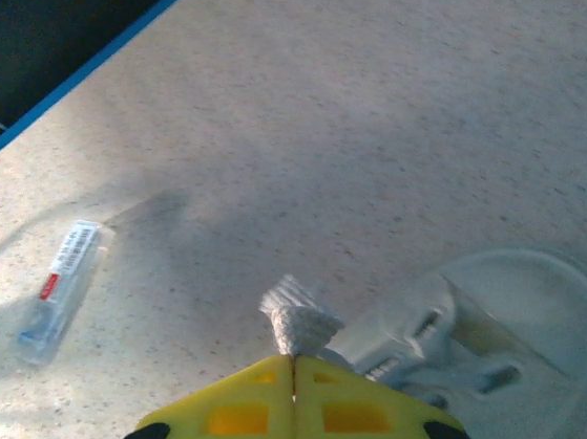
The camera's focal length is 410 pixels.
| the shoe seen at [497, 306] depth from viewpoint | 176mm |
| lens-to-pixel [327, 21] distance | 399mm |
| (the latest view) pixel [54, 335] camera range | 332mm |
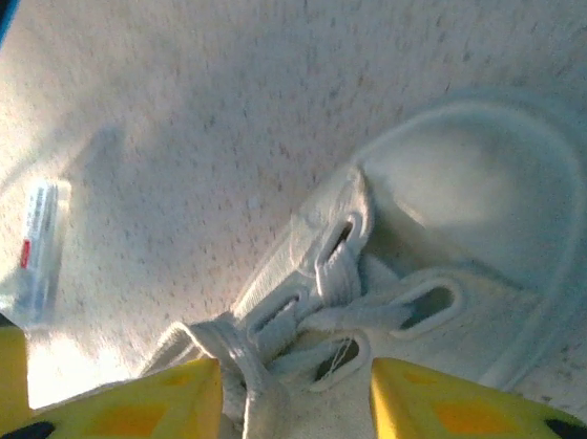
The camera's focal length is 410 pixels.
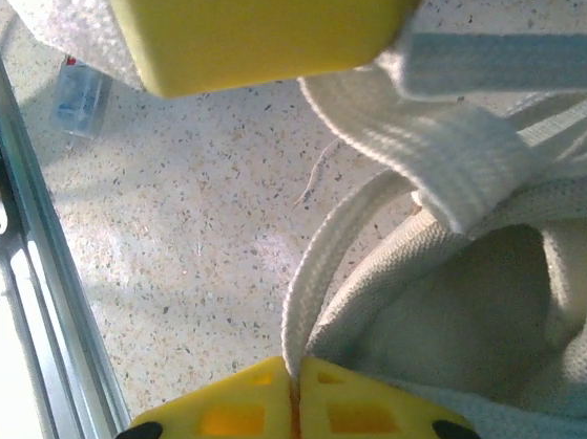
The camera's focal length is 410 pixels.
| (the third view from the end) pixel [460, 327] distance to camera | 179mm |
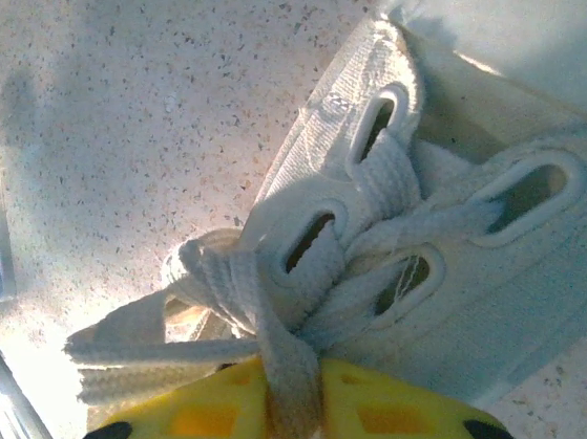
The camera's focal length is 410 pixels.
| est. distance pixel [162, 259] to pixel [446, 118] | 174mm |
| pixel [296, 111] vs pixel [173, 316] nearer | Pixel [173, 316] |
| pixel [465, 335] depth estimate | 87mm |
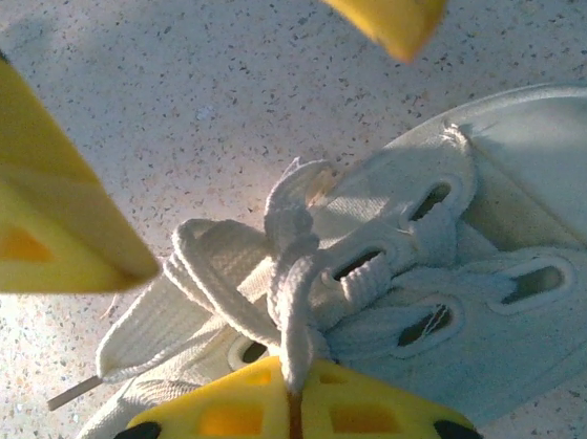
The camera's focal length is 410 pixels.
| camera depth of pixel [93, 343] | 216mm |
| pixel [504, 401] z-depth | 115mm |
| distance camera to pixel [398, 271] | 112mm |
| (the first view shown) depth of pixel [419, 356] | 171mm |
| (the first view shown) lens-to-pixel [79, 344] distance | 329mm |
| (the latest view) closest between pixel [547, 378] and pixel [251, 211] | Pixel [547, 378] |
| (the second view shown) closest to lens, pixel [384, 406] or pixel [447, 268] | Pixel [384, 406] |
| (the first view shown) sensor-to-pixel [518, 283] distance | 178mm |
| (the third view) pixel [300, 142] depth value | 207mm |
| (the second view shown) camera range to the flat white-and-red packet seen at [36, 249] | 333mm |
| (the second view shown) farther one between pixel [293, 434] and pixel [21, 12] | Pixel [21, 12] |
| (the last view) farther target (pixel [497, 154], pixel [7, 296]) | Pixel [7, 296] |
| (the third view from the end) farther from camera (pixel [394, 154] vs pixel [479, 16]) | Pixel [479, 16] |
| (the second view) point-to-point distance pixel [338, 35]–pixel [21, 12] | 451mm |
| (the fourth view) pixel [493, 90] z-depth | 84mm |
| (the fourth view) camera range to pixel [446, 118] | 90mm |
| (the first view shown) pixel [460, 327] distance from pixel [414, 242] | 87mm |
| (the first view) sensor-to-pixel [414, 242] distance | 259mm |
